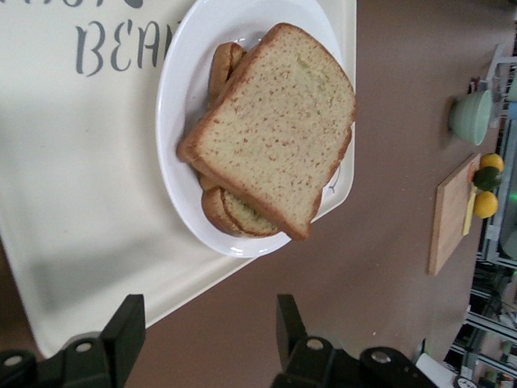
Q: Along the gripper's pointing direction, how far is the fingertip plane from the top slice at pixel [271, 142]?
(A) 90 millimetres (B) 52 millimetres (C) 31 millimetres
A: (A)
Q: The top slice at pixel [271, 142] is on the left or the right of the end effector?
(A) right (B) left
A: (A)
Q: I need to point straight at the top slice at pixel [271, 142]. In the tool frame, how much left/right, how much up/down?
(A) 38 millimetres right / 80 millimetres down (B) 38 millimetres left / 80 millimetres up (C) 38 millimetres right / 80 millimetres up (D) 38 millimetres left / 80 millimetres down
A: (C)
